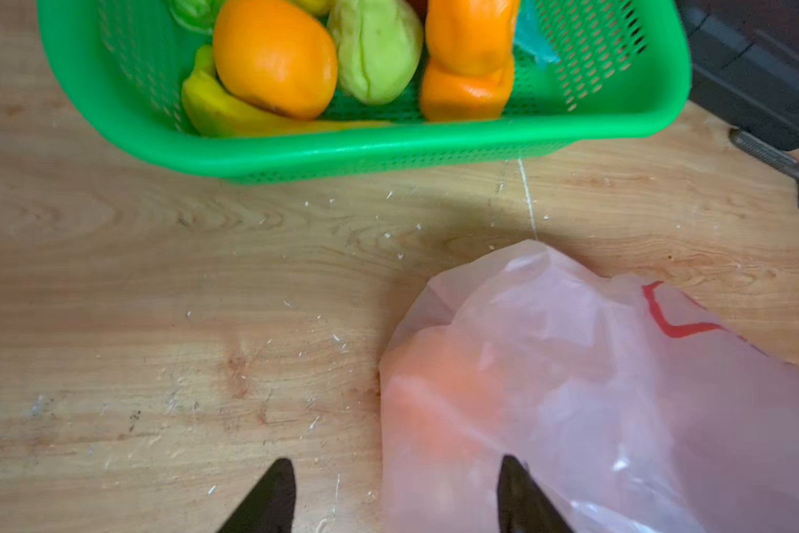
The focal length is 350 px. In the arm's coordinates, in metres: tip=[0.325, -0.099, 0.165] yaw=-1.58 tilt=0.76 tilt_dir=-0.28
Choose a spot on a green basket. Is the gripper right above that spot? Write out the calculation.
Green basket: pixel (120, 50)
Where the gripper would land: (335, 417)
Offset right in the image ~ -0.121 m
Offset up in the image ~ 0.174 m
Image right, in the arm's axes = (cos(yaw), sin(yaw)) = (cos(-1.58), sin(-1.58)) = (-0.009, -1.000)
Image up, in the arm's axes = (-sin(yaw), cos(yaw)) = (1.000, -0.009)
Move = offset right * image right + offset up * image up = -0.121 * (-0.009, -1.000) + 0.174 * (1.000, -0.009) = (0.175, 0.119) m
Goal = tip + move = (0.325, -0.099) + (0.175, 0.119) = (0.500, 0.020) m
Length of the move = sqrt(0.175**2 + 0.119**2) = 0.212 m
Lined up (within 0.02 m)? 0.212 >= 0.02, so no
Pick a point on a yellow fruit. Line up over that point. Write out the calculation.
Yellow fruit: pixel (220, 116)
Where the gripper would land: (335, 417)
Offset right in the image ~ -0.081 m
Offset up in the image ~ 0.172 m
Image right, in the arm's axes = (cos(yaw), sin(yaw)) = (cos(-1.58), sin(-1.58)) = (-0.009, -1.000)
Image up, in the arm's axes = (-sin(yaw), cos(yaw)) = (1.000, -0.009)
Move = offset right * image right + offset up * image up = -0.081 * (-0.009, -1.000) + 0.172 * (1.000, -0.009) = (0.173, 0.079) m
Goal = tip + move = (0.325, -0.099) + (0.173, 0.079) = (0.498, -0.020) m
Length of the move = sqrt(0.173**2 + 0.079**2) = 0.190 m
Lined up to begin with (within 0.02 m)? 0.190 >= 0.02, so no
